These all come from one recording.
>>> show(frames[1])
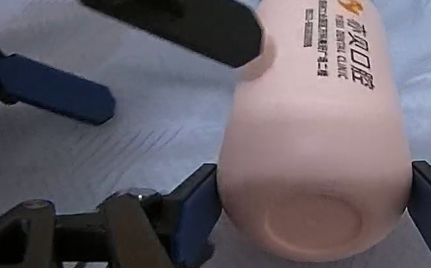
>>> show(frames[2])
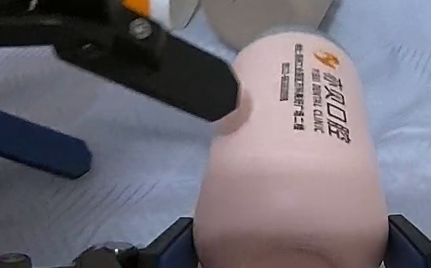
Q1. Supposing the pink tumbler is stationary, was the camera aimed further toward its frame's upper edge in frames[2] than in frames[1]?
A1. yes

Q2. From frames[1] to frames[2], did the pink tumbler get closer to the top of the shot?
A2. no

